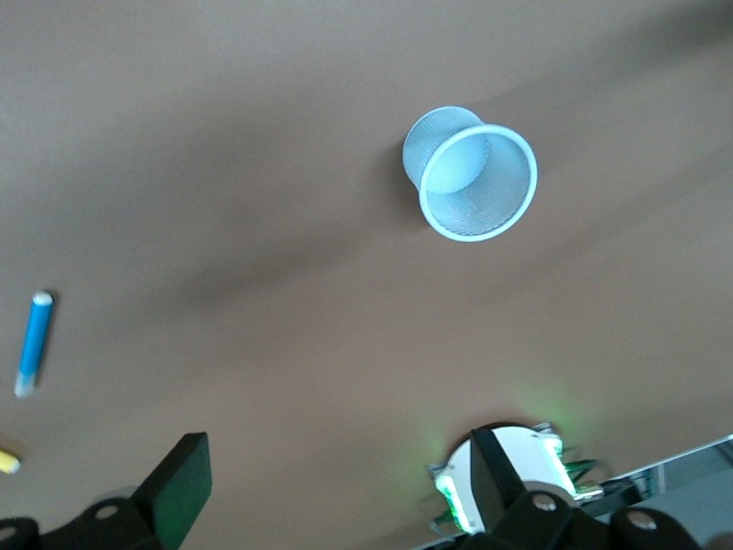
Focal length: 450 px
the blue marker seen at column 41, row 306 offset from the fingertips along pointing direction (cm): 26.1
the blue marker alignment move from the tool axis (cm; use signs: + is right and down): (-30.0, -0.1)
